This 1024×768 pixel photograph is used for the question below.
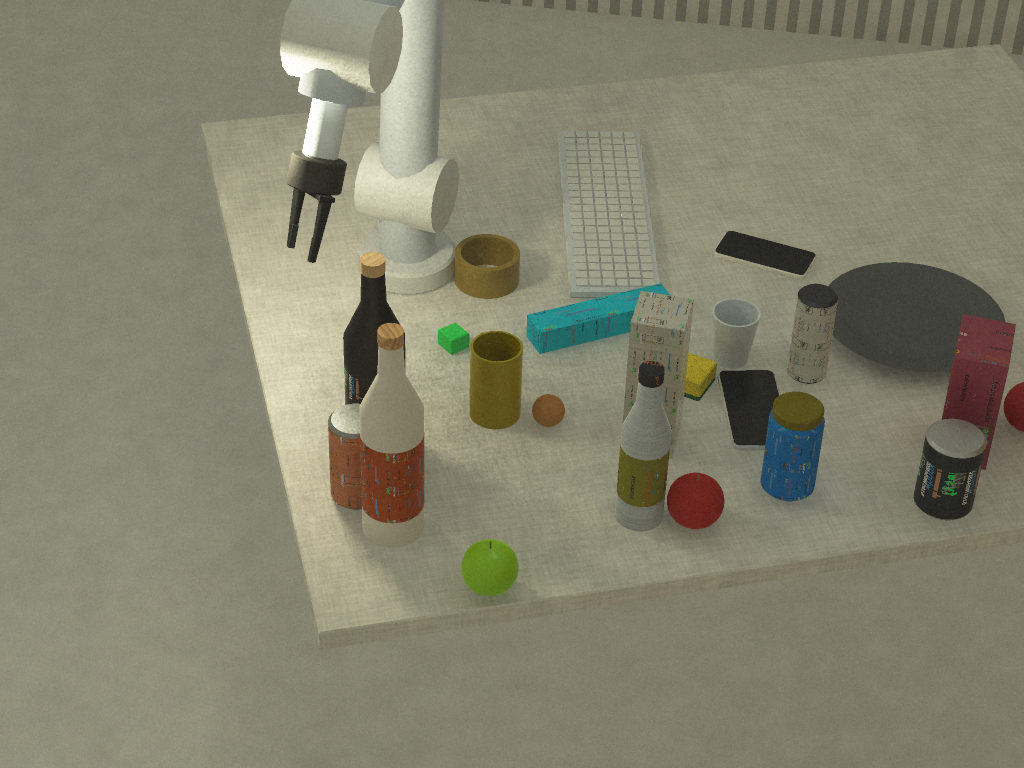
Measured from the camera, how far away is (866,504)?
2538 mm

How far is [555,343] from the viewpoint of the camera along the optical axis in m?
2.762

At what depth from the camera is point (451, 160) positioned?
280.4 centimetres

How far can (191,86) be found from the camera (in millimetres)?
5064

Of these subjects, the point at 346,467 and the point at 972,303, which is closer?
the point at 346,467

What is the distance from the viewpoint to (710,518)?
246.2cm

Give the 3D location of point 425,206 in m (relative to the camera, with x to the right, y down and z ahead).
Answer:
(-0.119, -0.244, 2.773)

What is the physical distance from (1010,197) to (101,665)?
67.71 inches

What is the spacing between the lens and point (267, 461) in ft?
12.951

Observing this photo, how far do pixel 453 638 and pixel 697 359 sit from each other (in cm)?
105.9

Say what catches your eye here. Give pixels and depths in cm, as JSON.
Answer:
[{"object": "mug", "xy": [495, 379], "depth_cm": 258.3}, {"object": "can", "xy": [949, 469], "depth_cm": 246.4}]

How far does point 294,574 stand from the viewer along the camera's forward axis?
12.145 feet

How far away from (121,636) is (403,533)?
1284mm

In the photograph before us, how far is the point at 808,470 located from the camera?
8.221 ft

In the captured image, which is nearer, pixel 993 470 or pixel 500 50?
pixel 993 470

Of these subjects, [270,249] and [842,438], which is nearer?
[842,438]

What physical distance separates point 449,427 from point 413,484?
0.242 metres

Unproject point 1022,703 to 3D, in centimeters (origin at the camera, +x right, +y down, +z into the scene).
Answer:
(88.4, 55.4, 349.9)
